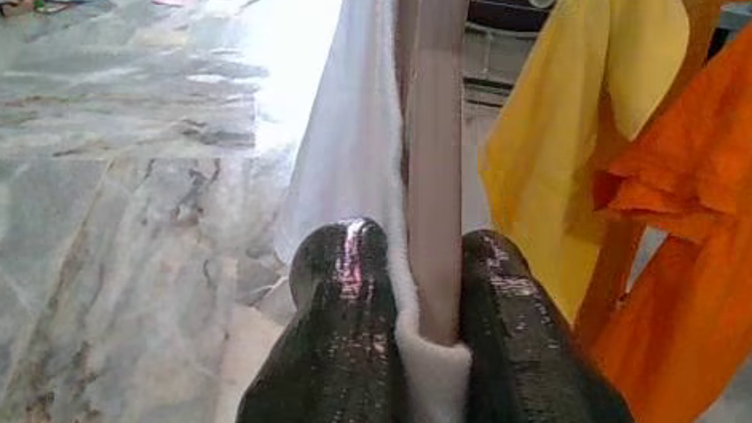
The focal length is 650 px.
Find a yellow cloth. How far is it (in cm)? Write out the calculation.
Pixel: (621, 40)
Opposite edges: (546, 26), (667, 94)
Size in pixels = sqrt((667 - 546)^2 + (94 - 26)^2) = 139 px
Physical size ≈ 8.8 cm
Distance from the camera = focal length * physical size / size in pixels = 650 * 8.8 / 139 = 41.2 cm
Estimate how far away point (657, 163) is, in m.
0.428
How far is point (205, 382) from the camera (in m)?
0.970
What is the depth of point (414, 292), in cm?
7.3
